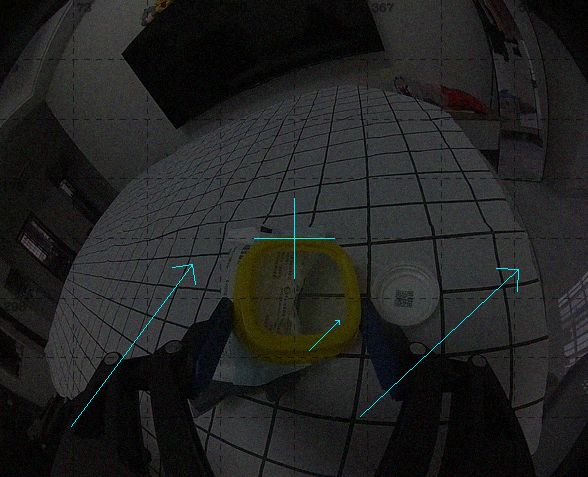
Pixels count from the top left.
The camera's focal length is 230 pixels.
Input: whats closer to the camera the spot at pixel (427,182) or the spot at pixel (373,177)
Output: The spot at pixel (427,182).
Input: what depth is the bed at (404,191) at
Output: About 16.7cm.
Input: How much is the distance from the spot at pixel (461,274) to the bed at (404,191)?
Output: About 8.5cm.
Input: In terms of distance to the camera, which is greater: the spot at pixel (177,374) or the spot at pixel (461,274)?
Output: The spot at pixel (461,274).
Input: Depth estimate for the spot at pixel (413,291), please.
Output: About 12.2cm.
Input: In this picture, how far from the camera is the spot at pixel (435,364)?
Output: About 6.2cm.
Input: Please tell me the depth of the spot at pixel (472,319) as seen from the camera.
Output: About 9.6cm.
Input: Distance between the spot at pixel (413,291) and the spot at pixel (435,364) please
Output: About 6.6cm.
